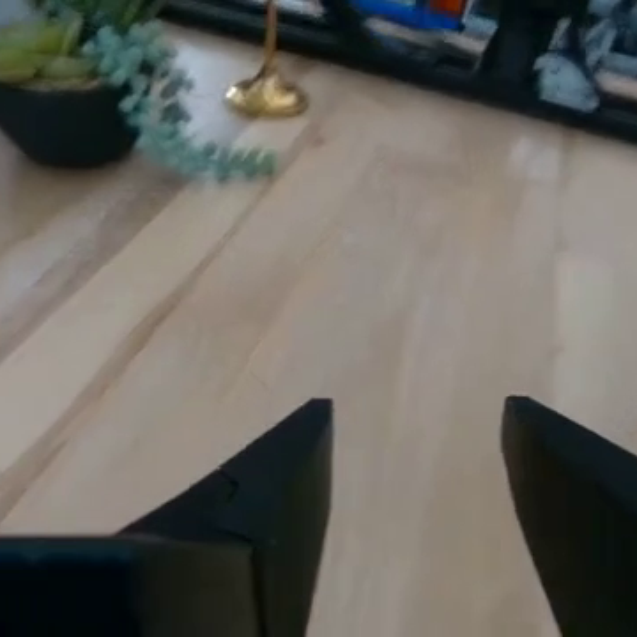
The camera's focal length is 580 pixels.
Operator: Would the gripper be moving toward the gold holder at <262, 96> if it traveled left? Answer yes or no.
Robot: yes
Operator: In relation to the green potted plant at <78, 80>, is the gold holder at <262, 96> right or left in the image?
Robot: right
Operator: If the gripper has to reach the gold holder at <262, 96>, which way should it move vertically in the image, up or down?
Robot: up
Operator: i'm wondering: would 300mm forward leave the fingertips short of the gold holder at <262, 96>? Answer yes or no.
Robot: yes
